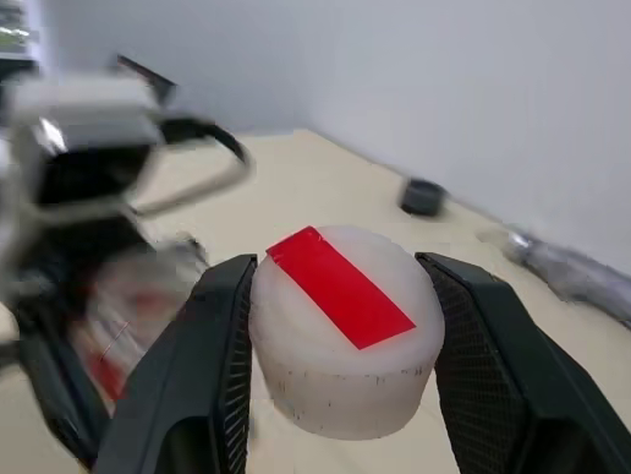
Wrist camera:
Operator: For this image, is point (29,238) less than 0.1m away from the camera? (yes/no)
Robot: no
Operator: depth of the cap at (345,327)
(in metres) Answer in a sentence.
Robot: Along the camera's viewing axis, the cap at (345,327) is 0.080m out.
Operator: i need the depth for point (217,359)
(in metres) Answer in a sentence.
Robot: In camera coordinates, point (217,359) has a depth of 0.066m.
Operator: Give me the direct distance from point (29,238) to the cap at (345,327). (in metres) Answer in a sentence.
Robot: The estimated distance from the cap at (345,327) to point (29,238) is 0.155m.
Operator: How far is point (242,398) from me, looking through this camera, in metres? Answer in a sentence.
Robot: Point (242,398) sits 0.074m from the camera.
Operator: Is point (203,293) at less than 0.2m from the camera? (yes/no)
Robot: yes
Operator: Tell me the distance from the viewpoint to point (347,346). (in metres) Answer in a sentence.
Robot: From the lens, point (347,346) is about 0.078m away.
